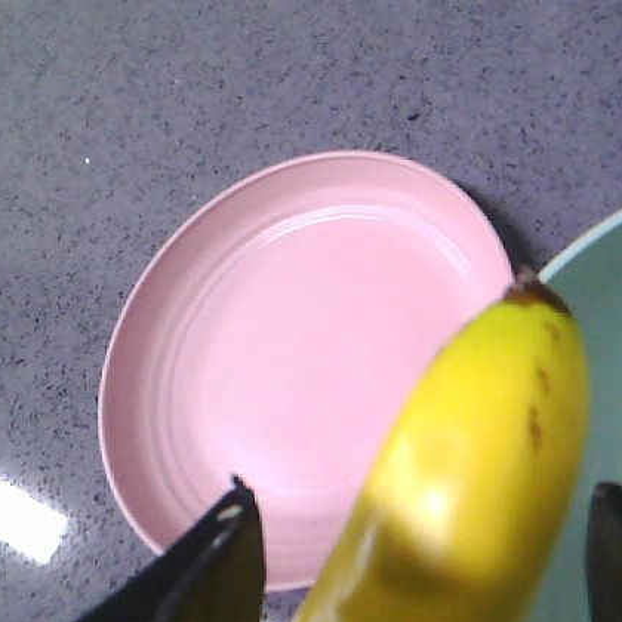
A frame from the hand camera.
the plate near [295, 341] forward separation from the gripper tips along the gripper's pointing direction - 22.2 cm.
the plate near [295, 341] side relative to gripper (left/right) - Left.
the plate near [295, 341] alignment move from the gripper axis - 5.5 cm left; 5.0 cm down.
